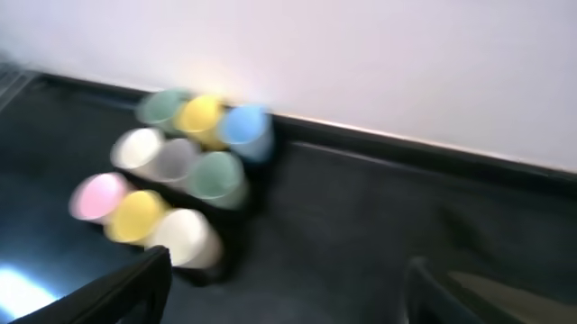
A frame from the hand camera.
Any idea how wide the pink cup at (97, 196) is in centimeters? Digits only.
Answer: 8.2
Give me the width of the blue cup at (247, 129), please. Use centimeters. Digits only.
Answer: 8.2
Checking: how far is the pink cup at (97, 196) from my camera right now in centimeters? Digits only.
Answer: 45.0
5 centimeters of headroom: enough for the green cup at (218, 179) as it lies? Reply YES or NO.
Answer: NO
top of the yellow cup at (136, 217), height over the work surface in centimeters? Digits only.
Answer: 8.9
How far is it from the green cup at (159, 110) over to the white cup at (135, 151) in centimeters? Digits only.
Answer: 8.6
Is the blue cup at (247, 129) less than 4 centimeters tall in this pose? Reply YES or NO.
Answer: NO
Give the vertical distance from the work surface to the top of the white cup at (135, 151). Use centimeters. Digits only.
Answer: 9.0
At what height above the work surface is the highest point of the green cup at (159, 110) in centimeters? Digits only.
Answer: 8.7
